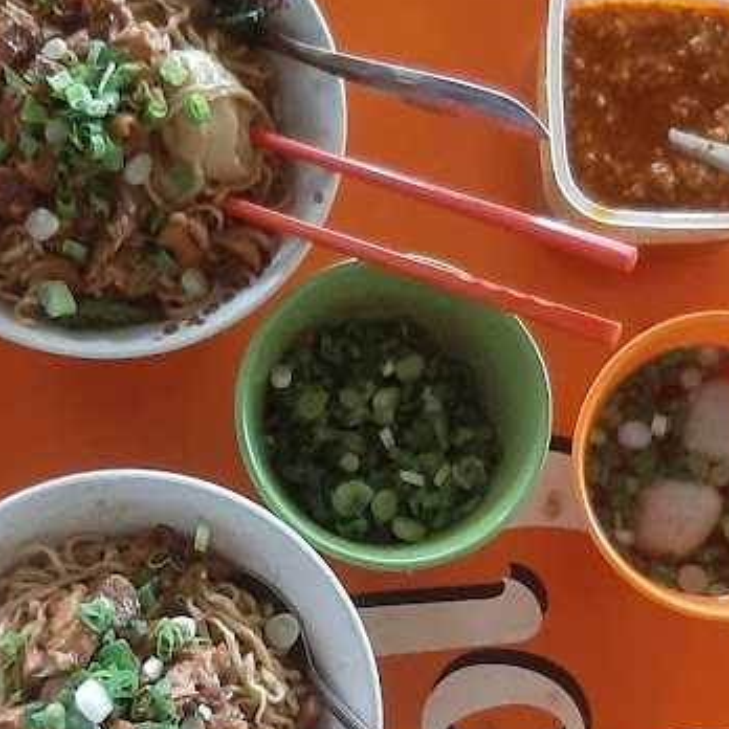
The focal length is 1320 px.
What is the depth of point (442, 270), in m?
0.417
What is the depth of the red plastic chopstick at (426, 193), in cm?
40.1
